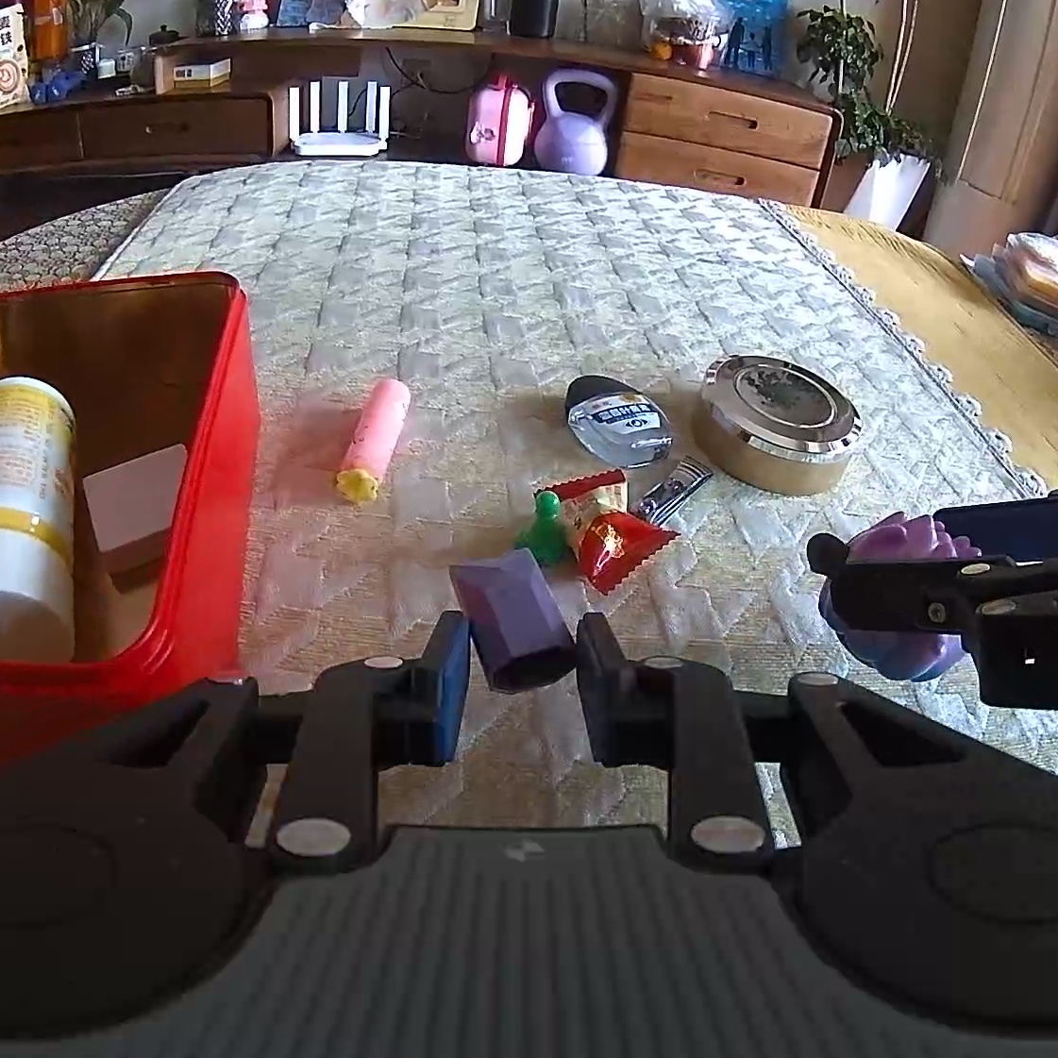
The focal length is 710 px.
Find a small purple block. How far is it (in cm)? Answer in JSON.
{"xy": [512, 614], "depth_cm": 14.9}
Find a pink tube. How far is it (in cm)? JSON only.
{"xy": [373, 435], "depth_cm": 26.0}
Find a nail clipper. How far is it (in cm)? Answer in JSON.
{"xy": [672, 492], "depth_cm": 27.0}
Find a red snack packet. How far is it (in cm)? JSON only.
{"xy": [613, 540], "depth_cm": 22.6}
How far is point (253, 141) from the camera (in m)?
1.532
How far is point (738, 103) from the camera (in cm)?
143.0
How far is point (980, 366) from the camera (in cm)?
41.5
